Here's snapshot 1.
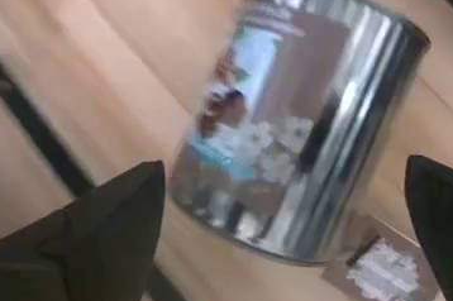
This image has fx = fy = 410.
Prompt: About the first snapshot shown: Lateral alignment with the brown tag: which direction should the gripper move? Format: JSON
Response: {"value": "right"}

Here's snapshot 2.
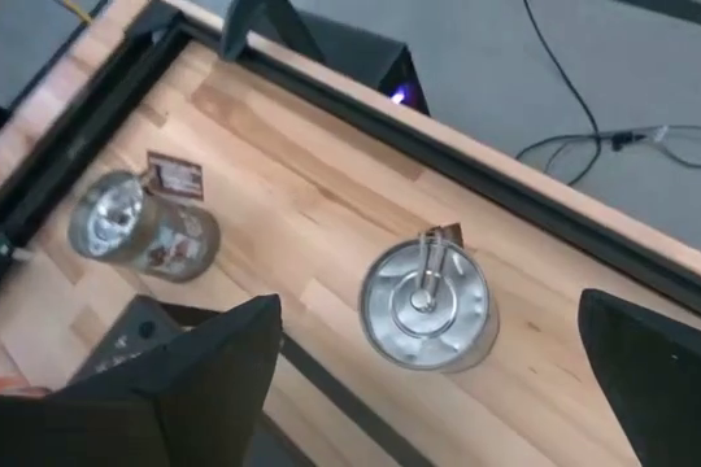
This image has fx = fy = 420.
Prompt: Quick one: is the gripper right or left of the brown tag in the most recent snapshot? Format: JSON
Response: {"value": "right"}

